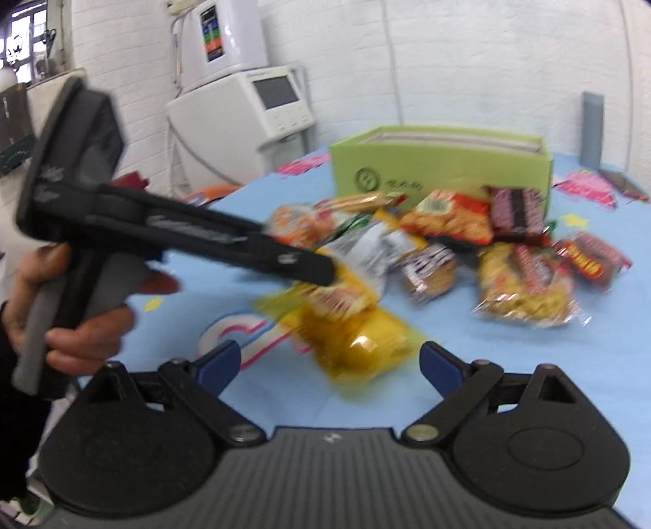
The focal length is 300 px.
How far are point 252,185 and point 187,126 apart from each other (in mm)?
506

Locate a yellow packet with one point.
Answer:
(354, 333)

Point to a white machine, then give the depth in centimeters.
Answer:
[276, 106], 75.8 centimeters

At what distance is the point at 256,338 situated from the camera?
24.0 centimetres

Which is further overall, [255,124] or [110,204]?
[255,124]

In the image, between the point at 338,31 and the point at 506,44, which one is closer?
the point at 506,44

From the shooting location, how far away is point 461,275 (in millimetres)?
264

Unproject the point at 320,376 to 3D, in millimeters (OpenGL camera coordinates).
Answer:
(-10, -72, -199)

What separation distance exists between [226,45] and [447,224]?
81.9 centimetres

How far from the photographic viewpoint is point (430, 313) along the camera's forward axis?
231mm

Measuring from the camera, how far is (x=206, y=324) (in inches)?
10.36

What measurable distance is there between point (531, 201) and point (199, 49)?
0.971m

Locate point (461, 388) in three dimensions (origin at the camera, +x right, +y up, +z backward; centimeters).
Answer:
(3.6, -3.3, -7.7)

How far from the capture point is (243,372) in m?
0.211

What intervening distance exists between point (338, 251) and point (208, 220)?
152 millimetres

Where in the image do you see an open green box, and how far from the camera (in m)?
[440,170], 0.324 m

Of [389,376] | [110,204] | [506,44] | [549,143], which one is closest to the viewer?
[110,204]

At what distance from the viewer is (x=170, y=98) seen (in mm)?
913

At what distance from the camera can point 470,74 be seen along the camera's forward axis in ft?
1.992

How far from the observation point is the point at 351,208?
13.60 inches
